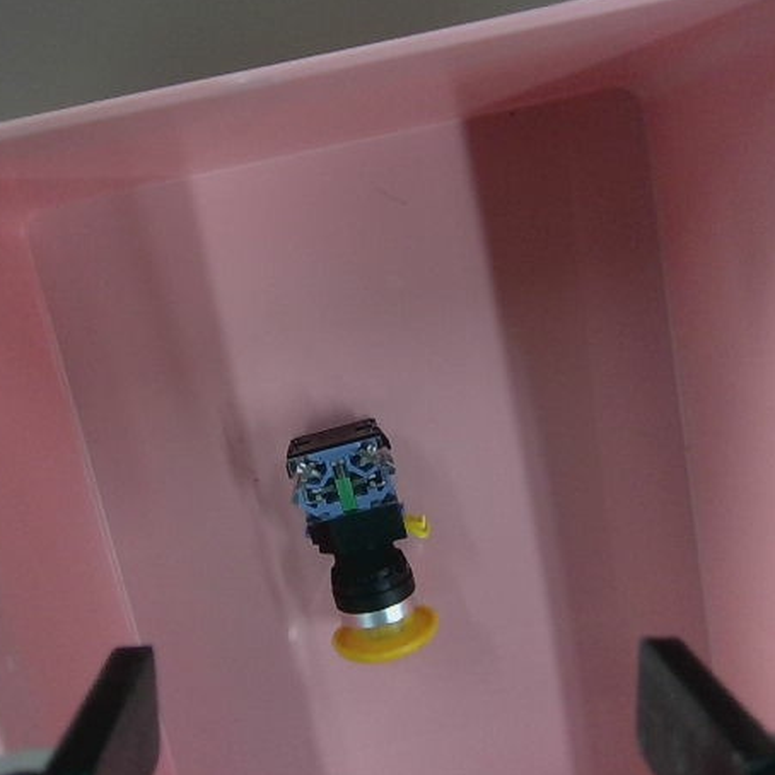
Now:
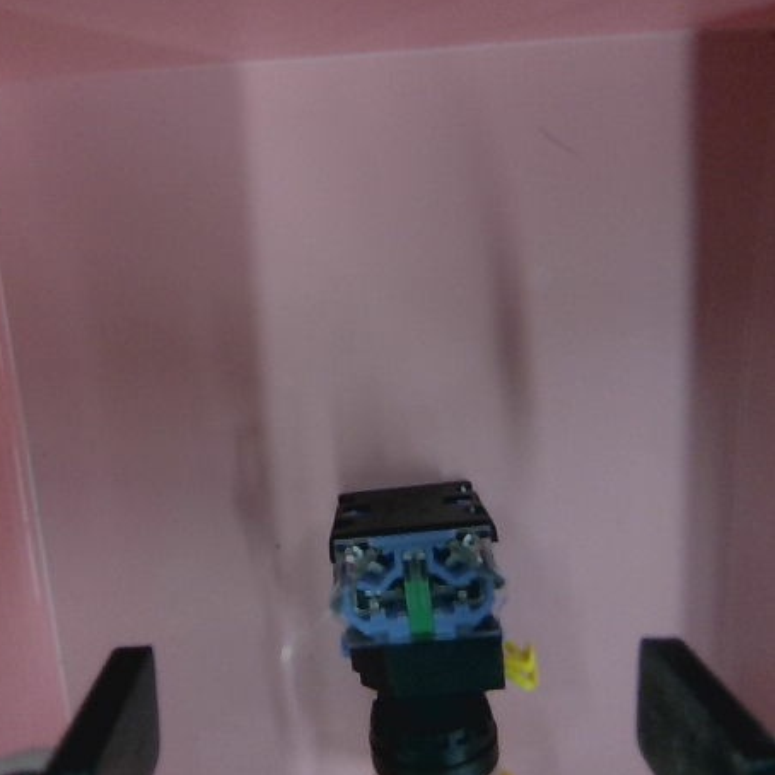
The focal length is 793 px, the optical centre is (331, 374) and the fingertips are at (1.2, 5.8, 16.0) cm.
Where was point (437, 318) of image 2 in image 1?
[337, 318]
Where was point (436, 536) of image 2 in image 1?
[349, 447]
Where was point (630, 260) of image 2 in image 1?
[449, 263]
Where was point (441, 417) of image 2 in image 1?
[349, 380]
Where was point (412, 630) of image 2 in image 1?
[343, 509]
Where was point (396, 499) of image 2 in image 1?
[327, 434]
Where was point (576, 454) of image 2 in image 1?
[438, 391]
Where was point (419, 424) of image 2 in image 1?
[336, 386]
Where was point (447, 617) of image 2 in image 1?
[364, 497]
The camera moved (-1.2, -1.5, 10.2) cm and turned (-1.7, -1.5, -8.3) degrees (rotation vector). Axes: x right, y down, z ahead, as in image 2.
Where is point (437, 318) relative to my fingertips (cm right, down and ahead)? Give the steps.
Same point in image 1: (337, 318)
Lens distortion: small
With the camera's turn undone = (337, 318) rotated by (1.7, 1.5, 8.3) degrees = (367, 297)
Disparity in x = 367 - 437 = -70 px
Pixels from centre = 367 - 331 = 36 px
Depth = (focal length * move right - pixels from centre * move ahead) / disparity = (793 * (-1.2) - 36 * 10.2) / (-70) = (-951.6 - 367.2) / (-70) = -1318.8 / (-70) = 18.8 cm
Right of the camera = (x - centre x) * depth / focal length = (437 - 331) * 18.8 / 793 = 2.5 cm
Down from the camera = (y - centre y) * depth / focal length = (318 - 374) * 18.8 / 793 = -1.3 cm
Offset = (right, down, depth) - fingertips = (2.5, -1.3, 18.8) - (1.2, 5.8, 16.0) = (1.3, -7.1, 2.8) cm
Between the fingers? no
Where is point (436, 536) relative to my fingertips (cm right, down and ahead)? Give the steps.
Same point in image 1: (349, 447)
Lens distortion: small
With the camera's turn undone = (349, 447) rotated by (1.7, 1.5, 8.3) degrees = (361, 427)
Disparity in y = 427 - 536 = -109 px
Pixels from centre = 427 - 374 = 53 px
Depth = (focal length * move down - pixels from centre * move ahead) / disparity = (793 * (-1.5) - 53 * 10.2) / (-109) = (-1189.5 - 540.6) / (-109) = -1730.1 / (-109) = 15.9 cm
Right of the camera = (x - centre x) * depth / focal length = (436 - 331) * 15.9 / 793 = 2.1 cm
Down from the camera = (y - centre y) * depth / focal length = (536 - 374) * 15.9 / 793 = 3.2 cm
Offset = (right, down, depth) - fingertips = (2.1, 3.2, 15.9) - (1.2, 5.8, 16.0) = (0.9, -2.6, -0.1) cm
Between the fingers? no
